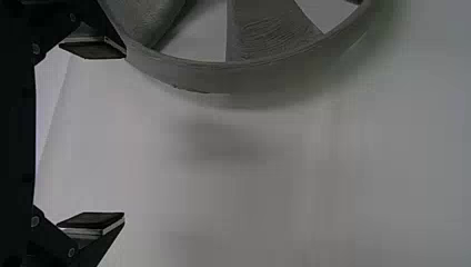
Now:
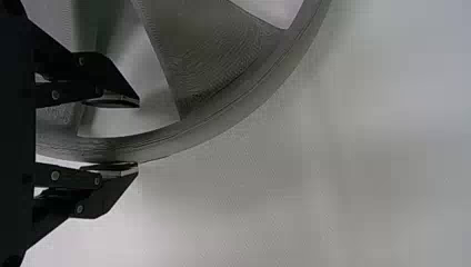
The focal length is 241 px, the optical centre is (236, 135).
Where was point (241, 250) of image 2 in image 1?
[228, 194]
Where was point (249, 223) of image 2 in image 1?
[244, 173]
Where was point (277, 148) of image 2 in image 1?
[289, 123]
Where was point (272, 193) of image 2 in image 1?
[272, 157]
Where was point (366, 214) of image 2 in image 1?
[344, 204]
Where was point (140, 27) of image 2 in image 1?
[221, 1]
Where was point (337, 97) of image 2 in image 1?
[352, 102]
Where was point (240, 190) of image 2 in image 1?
[247, 145]
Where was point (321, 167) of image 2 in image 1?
[320, 151]
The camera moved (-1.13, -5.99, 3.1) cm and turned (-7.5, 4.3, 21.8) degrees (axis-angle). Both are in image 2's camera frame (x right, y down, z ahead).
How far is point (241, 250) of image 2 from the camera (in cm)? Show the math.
Match in image 1: (228, 194)
Lens distortion: small
Corrected for the turn = (228, 194) rotated by (7.5, -4.3, -21.8) degrees = (227, 164)
Disparity in y = 164 − 250 = -86 px
Pixels from centre = 164 − 135 = 29 px
Depth = (focal length × move down − pixels from centre × move ahead) ÷ disparity = (241 × (-5.99) − 29 × 3.1) ÷ (-86) = (-1443.59 − 89.9) ÷ (-86) = -1533.49 ÷ (-86) = 17.8 cm
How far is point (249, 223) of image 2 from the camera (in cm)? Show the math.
Match in image 1: (244, 173)
Lens distortion: small
Corrected for the turn = (244, 173) rotated by (7.5, -4.3, -21.8) degrees = (234, 140)
Disparity in y = 140 − 223 = -83 px
Pixels from centre = 140 − 135 = 5 px
Depth = (focal length × move down − pixels from centre × move ahead) ÷ disparity = (241 × (-5.99) − 5 × 3.1) ÷ (-83) = (-1443.59 − 15.5) ÷ (-83) = -1459.09 ÷ (-83) = 17.6 cm
